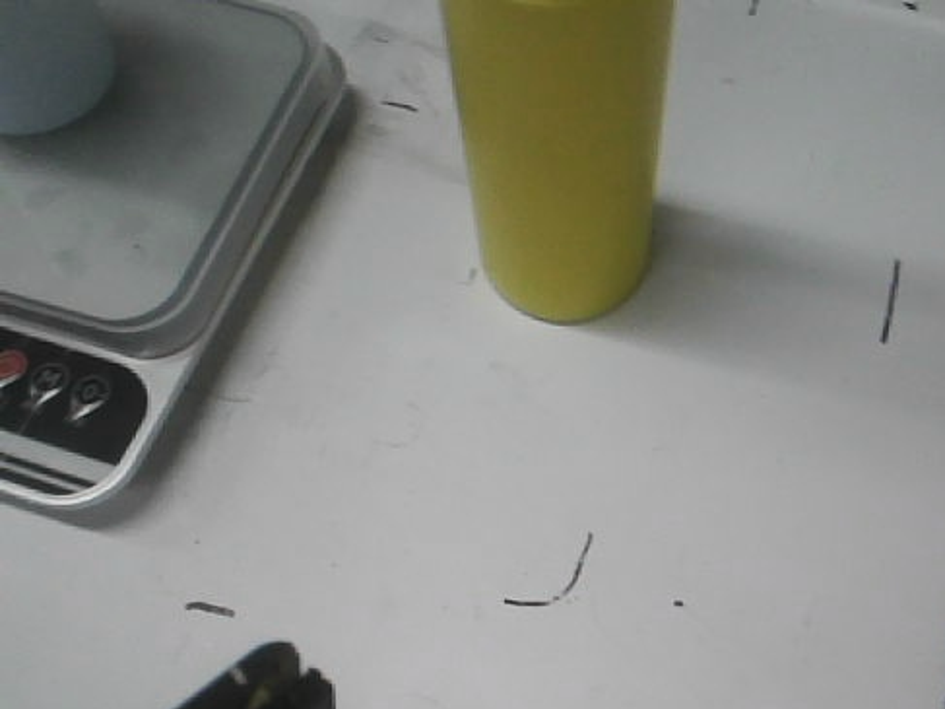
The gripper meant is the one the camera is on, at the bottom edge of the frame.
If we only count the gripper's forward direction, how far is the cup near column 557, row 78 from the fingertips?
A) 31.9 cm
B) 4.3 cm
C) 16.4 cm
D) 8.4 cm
C)
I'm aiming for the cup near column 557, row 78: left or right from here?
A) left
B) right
A)
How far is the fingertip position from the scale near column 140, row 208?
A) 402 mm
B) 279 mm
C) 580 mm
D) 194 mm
B)
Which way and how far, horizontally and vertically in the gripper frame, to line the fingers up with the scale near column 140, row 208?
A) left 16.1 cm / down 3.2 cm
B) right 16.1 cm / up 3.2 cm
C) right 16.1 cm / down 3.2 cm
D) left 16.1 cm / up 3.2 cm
D)
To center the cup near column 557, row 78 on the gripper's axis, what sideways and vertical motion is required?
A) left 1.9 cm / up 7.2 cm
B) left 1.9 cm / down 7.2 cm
A)
